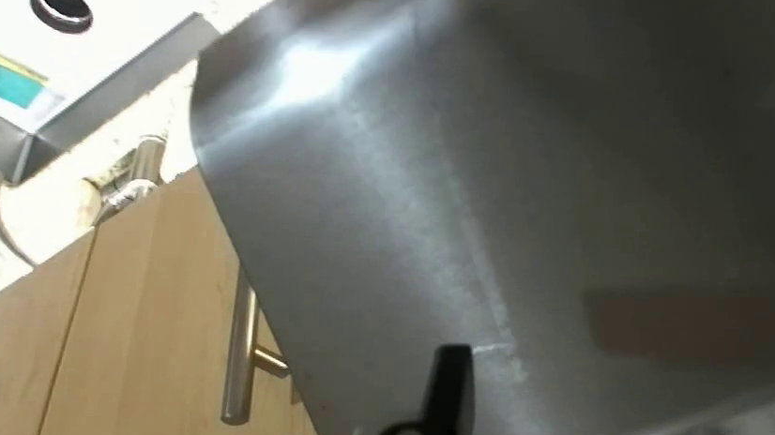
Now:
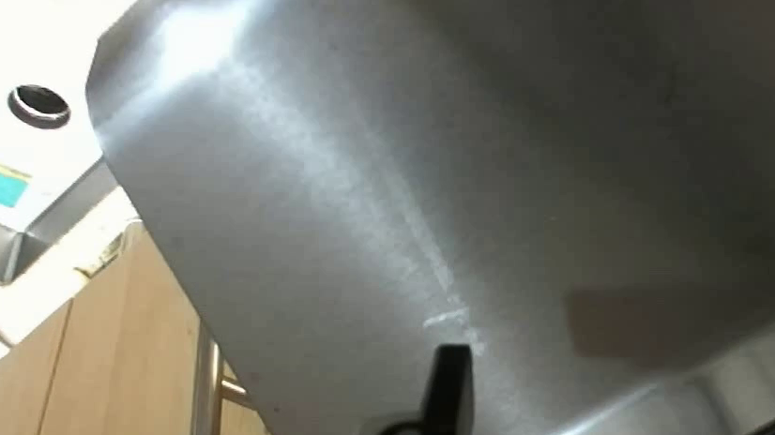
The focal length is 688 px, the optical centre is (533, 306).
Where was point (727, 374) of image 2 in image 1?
[746, 432]
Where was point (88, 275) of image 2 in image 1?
[97, 187]
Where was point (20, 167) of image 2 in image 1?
[36, 68]
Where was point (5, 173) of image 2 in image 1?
[20, 73]
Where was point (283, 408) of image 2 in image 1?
[330, 407]
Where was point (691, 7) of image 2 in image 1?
[772, 112]
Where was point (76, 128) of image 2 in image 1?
[97, 37]
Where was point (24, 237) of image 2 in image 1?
[35, 140]
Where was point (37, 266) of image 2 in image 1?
[46, 172]
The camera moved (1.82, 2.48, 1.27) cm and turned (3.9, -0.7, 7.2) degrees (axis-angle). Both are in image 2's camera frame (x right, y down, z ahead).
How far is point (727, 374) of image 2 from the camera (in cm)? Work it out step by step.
In image 1: (746, 432)
Lens distortion: small
Corrected for the turn = (746, 432) rotated by (-3.9, 0.7, -7.2) degrees = (776, 453)
Disparity in y = 453 − 374 = 79 px
Pixels from centre = 453 − 306 = 147 px
Depth = (focal length × move down − pixels from centre × move ahead) / disparity = (688 × 2.48 − 147 × 1.27) / 79 = (1706.24 − 186.69) / 79 = 1519.55 / 79 = 19.2 cm
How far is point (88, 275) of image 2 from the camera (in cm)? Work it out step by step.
In image 1: (97, 187)
Lens distortion: small
Corrected for the turn = (97, 187) rotated by (-3.9, 0.7, -7.2) degrees = (103, 289)
Disparity in x = 103 − 88 = 15 px
Pixels from centre = 103 − 533 = -430 px
Depth = (focal length × move right − pixels from centre × move ahead) / disparity = (688 × 1.82 − (-430) × 1.27) / 15 = (1252.16 − (-546.1)) / 15 = 1798.26 / 15 = 119.9 cm
